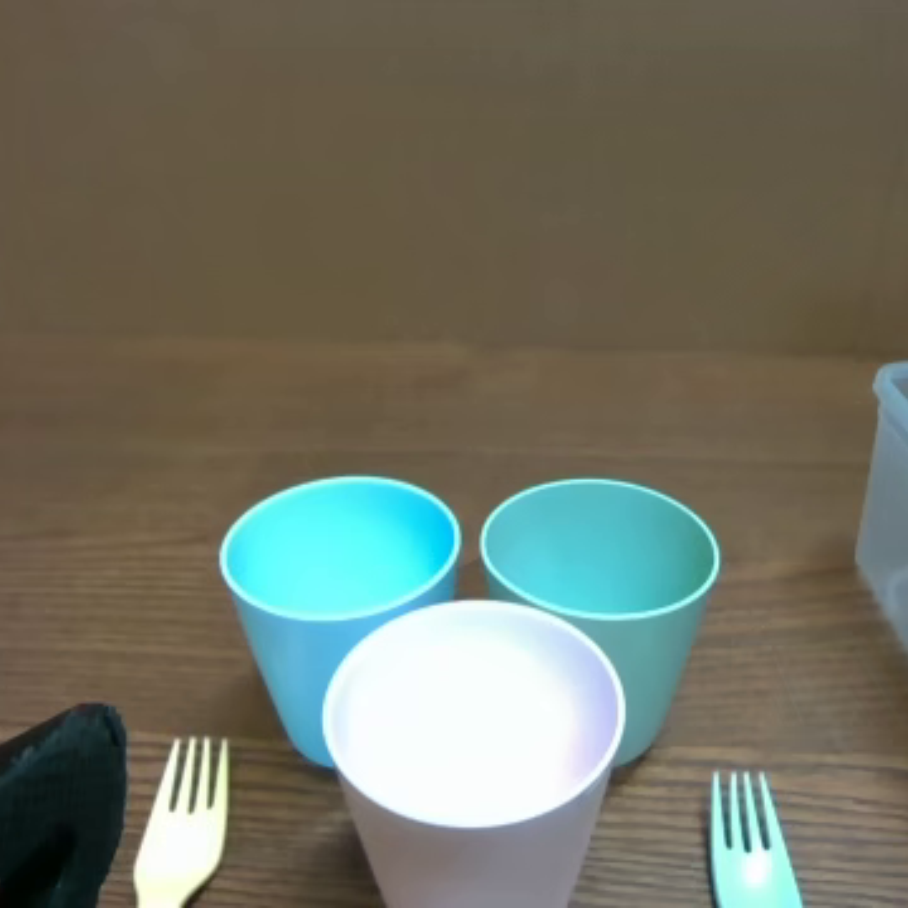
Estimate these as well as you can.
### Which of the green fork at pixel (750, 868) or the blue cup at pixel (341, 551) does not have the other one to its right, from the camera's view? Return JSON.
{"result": "the green fork"}

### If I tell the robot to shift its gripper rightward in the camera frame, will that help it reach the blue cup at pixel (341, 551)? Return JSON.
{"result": "no"}

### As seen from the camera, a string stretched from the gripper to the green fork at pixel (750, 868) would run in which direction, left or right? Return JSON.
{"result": "right"}

